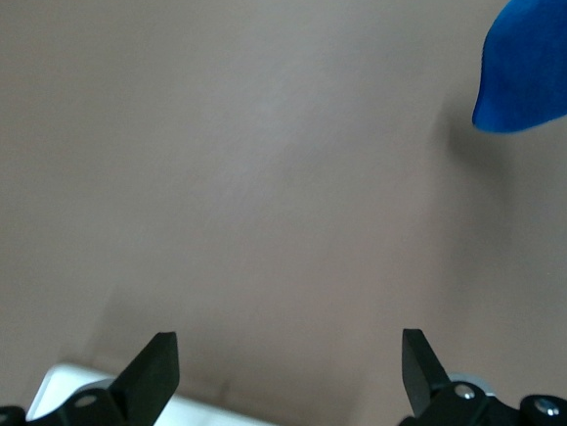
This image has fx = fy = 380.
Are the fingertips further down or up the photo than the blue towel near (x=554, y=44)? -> The fingertips are further down in the photo.
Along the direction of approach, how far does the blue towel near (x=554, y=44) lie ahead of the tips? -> That'd be 0.118 meters.
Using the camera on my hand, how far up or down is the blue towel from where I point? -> Roughly 0.160 meters up.
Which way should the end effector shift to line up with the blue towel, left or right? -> Should be right.
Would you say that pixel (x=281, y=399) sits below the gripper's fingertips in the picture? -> Yes.
